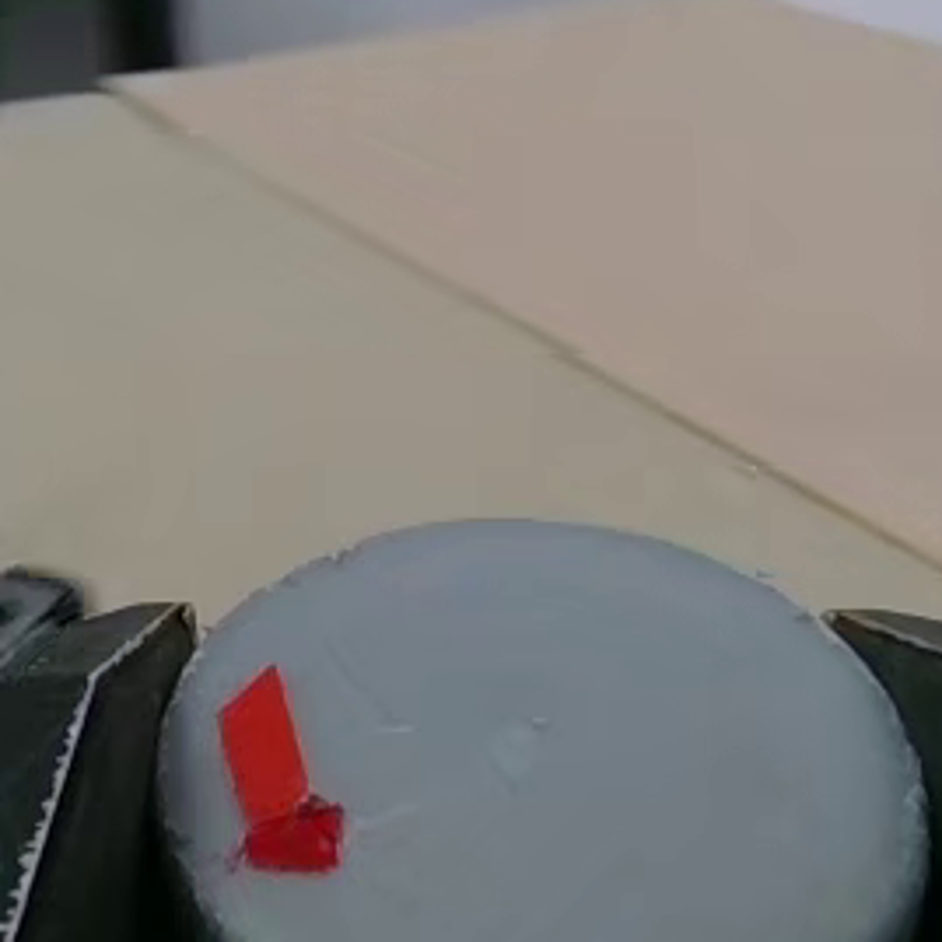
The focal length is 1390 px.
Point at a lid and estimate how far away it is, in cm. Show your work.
Pixel: (541, 800)
Edge pixels: (173, 847), (922, 847)
Size in the image = 922 − 173 = 749 px
Physical size ≈ 4.2 cm
Distance = focal length × physical size / size in the image = 1390 × 4.2 / 749 = 7.8 cm
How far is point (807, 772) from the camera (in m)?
0.081
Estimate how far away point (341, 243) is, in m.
0.496
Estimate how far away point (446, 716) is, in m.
0.085
